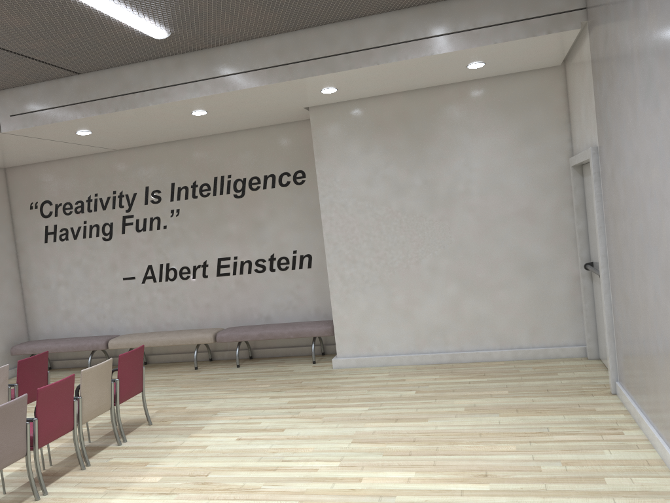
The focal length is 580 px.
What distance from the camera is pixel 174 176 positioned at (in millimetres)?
9182

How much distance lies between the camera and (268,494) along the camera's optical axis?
14.3 ft

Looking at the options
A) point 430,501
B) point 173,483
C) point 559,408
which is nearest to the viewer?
point 430,501

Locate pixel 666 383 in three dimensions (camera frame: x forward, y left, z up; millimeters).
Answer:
(4004, -2287, -906)

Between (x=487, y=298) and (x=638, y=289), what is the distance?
286 centimetres

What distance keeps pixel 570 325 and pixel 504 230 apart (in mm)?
1405

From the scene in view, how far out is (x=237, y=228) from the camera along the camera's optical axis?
8991 millimetres

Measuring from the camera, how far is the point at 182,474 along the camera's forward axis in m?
4.90

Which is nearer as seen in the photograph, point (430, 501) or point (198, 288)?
point (430, 501)

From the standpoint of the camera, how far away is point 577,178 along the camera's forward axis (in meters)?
6.77

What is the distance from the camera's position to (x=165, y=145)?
9180mm

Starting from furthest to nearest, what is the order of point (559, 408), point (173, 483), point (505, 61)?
point (505, 61), point (559, 408), point (173, 483)

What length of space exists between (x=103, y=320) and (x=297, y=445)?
571 cm

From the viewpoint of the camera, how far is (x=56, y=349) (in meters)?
9.30

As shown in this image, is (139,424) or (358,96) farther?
(358,96)

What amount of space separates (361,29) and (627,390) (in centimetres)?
430

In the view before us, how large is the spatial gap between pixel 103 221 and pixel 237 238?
2377mm

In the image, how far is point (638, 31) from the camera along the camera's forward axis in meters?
3.84

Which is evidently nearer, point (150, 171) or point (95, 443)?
point (95, 443)

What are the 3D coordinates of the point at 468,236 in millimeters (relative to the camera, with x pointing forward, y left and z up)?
(7313, -1686, 201)

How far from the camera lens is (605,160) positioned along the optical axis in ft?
17.1

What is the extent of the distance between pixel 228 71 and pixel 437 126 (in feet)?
8.76

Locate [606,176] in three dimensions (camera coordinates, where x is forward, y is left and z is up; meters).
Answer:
(5.23, -2.45, 0.68)
